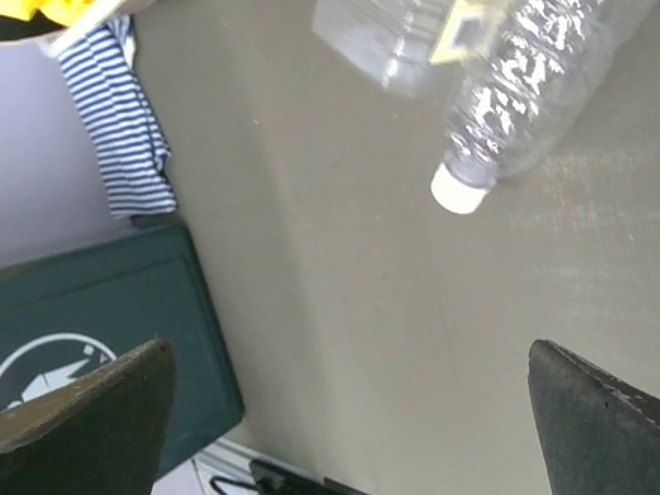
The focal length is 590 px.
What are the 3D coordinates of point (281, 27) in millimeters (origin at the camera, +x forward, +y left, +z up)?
(461, 36, 168)

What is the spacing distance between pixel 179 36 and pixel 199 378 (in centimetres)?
36.4

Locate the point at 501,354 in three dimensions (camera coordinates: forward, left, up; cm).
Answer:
(39.6, -11.8, -7.4)

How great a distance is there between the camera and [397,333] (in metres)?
0.471

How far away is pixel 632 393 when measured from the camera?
102 millimetres

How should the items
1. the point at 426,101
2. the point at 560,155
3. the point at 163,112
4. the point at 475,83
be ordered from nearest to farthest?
the point at 475,83
the point at 560,155
the point at 426,101
the point at 163,112

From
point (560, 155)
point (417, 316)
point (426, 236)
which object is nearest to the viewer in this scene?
point (560, 155)

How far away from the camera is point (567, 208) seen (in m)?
0.328

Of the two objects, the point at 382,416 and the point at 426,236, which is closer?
the point at 426,236

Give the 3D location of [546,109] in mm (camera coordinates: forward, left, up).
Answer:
(272, -102, 65)

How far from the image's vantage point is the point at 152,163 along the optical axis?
67.6 cm

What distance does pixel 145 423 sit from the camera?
0.128m

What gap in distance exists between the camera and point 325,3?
312mm

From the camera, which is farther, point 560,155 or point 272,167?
point 272,167

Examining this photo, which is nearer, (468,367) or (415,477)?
(468,367)

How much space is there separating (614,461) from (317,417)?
0.534 metres

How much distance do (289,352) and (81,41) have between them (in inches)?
17.05

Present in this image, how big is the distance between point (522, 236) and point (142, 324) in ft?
1.407

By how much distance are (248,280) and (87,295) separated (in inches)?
6.21

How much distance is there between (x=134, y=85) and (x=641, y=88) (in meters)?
0.534

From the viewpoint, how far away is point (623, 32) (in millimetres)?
256

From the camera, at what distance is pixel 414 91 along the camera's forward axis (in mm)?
302

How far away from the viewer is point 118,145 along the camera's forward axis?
72.8cm
